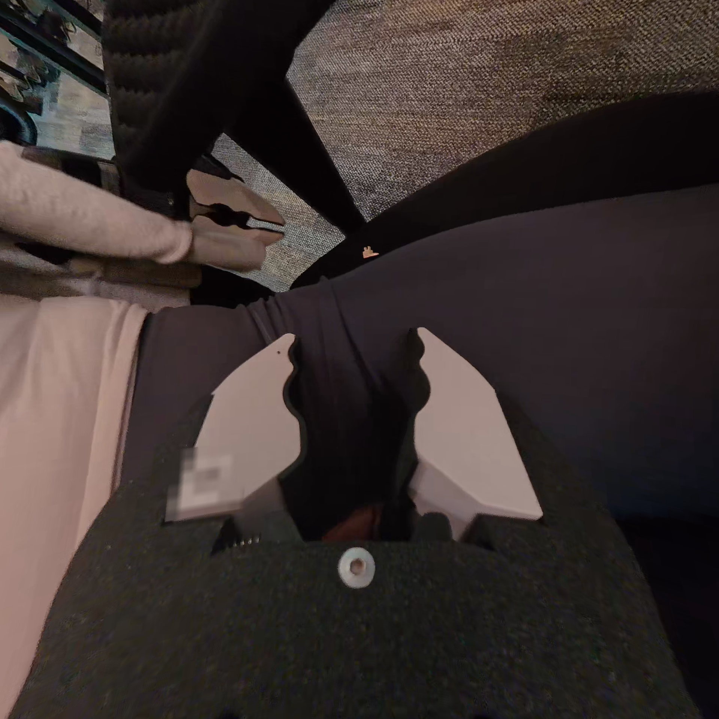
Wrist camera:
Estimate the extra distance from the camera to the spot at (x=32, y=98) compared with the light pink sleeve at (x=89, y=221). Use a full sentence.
Taking the light pink sleeve at (x=89, y=221) as the reference, the spot at (x=32, y=98) is farther away by 192 centimetres.
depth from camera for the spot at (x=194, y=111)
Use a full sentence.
The photo places the spot at (x=194, y=111) at a depth of 16 centimetres.
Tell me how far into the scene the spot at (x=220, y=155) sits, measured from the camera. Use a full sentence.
The distance from the camera to the spot at (x=220, y=155) is 120 centimetres.
